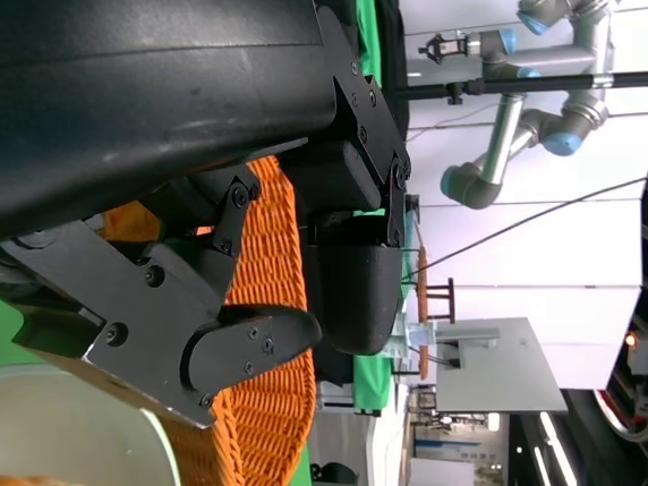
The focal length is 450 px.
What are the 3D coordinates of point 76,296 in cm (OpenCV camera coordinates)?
(-4.3, 0.9, 7.9)

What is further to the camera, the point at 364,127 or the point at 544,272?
the point at 544,272

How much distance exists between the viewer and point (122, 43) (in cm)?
7.0

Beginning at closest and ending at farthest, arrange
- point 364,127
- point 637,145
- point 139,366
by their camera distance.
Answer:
point 139,366
point 364,127
point 637,145

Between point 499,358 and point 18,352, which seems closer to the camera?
point 18,352

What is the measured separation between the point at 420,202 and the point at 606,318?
3.324 ft

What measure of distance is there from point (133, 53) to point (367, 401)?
1.006m

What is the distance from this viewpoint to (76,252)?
0.080 m

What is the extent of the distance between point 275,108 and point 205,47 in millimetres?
19

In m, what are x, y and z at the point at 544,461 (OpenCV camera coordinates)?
(2.523, 2.508, 4.925)

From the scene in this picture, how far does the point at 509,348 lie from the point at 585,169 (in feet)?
2.973

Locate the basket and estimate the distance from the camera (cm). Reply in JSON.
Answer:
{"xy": [275, 401], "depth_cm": 46.2}

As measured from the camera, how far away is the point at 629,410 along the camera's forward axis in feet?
14.661

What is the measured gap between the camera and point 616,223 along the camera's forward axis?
6.166ft

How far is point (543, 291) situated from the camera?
1.995 metres

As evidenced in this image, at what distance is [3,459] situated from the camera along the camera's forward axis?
189 mm

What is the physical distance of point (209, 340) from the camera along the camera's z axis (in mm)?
106

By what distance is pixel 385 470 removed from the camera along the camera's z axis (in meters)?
1.253
